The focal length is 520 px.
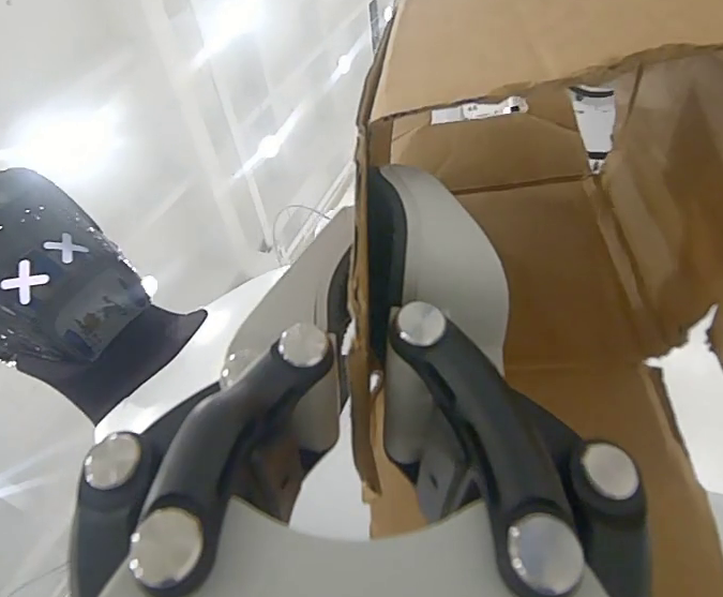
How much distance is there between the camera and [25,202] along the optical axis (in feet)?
1.639

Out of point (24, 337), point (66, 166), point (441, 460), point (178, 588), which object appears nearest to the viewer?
point (178, 588)

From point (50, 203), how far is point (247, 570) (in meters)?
0.559

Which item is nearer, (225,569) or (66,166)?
(225,569)

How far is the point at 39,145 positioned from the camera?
3.282m

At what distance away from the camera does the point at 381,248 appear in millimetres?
116

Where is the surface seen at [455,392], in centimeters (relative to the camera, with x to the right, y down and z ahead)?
(1.5, 1.4, 8.0)

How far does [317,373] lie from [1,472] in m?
4.500

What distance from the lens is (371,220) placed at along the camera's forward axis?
0.116 meters

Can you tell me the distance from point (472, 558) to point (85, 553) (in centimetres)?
4.8

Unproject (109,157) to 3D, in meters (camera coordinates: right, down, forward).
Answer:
(-1.830, -1.032, 3.648)

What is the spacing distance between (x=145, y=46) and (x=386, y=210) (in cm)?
426.1

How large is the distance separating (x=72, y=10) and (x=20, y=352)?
373.7cm

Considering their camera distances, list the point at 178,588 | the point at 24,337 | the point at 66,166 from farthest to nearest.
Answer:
1. the point at 66,166
2. the point at 24,337
3. the point at 178,588

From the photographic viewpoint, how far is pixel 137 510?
0.236 feet

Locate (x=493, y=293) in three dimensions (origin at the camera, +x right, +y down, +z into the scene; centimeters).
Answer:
(2.6, -0.1, 9.9)

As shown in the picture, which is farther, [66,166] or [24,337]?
[66,166]

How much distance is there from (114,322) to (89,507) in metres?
0.484

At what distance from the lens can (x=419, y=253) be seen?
10.1cm

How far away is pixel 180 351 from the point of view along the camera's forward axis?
0.477 m

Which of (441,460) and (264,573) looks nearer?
(264,573)

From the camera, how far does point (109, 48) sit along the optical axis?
134.86 inches

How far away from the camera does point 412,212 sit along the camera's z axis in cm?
10.5
